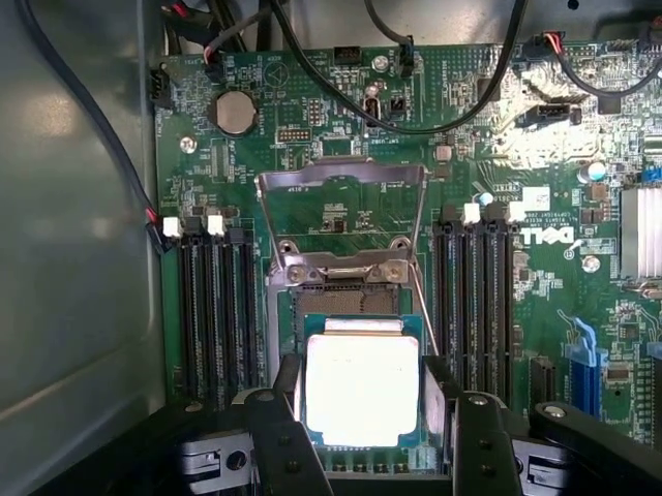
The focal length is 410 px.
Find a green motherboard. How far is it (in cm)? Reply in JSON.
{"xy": [532, 150], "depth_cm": 19.6}
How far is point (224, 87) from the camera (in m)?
0.20
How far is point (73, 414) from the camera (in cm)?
13.9
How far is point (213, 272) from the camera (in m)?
0.20
